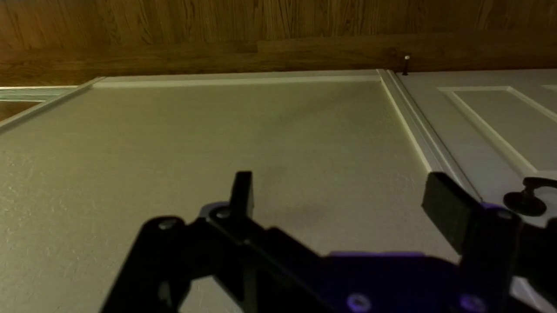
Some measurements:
What is the depth value of the bare wall seen at (217, 143), in cm? Number only.
86.7
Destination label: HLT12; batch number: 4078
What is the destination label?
The destination label is HLT12.
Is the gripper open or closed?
Open
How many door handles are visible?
There is one door handle visible.
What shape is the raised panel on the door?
Rectangular
